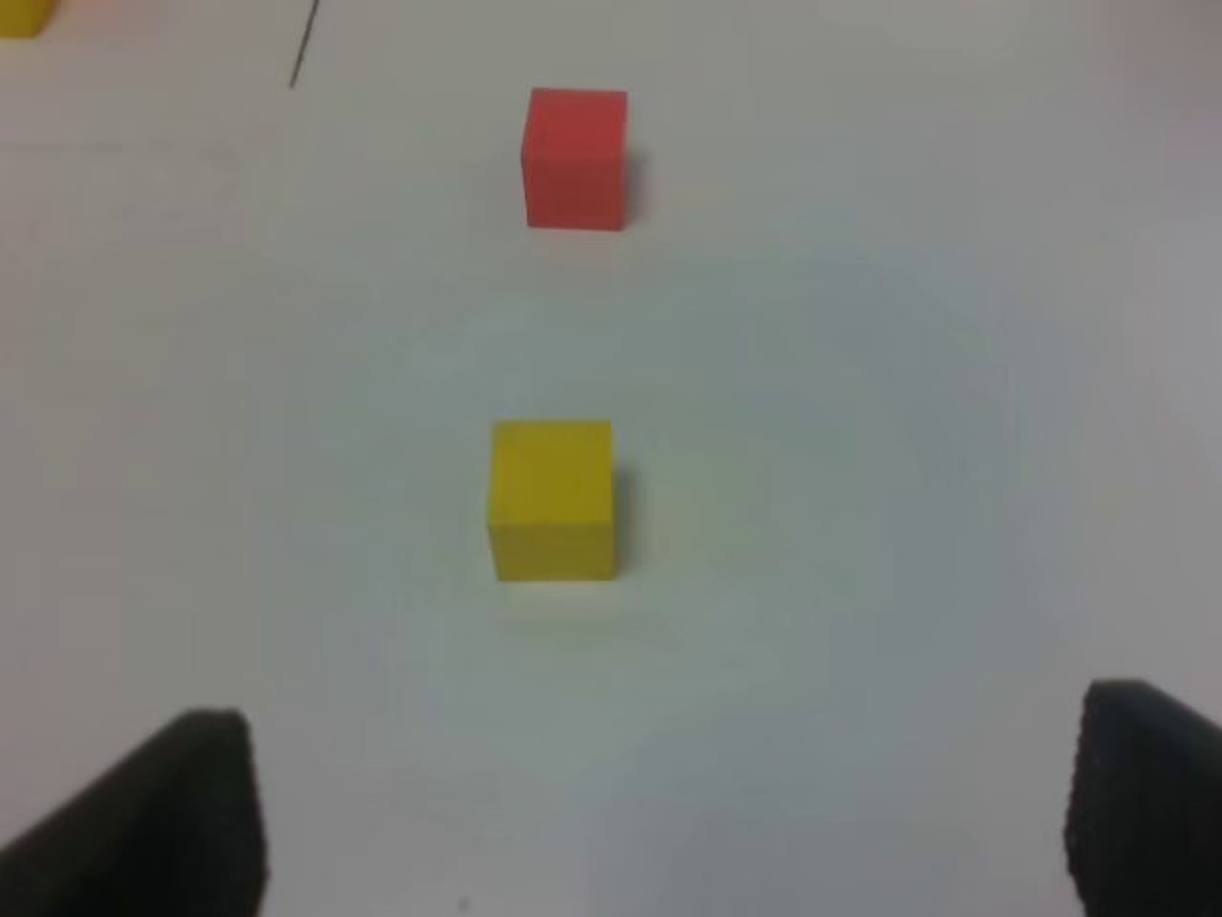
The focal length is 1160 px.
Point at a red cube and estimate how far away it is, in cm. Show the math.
Position in the image: (575, 157)
Edges: (572, 228), (575, 90)
Apparent span = sqrt((575 - 572)**2 + (228 - 90)**2) = 138 px
Real span ~ 5.4 cm
Depth = focal length * real span / apparent span = 1160 * 5.4 / 138 = 45.4 cm
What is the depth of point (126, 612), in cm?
37.6
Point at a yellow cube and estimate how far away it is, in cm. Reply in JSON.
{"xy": [552, 499], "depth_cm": 35.4}
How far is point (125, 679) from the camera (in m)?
0.363
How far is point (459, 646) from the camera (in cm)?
37.0
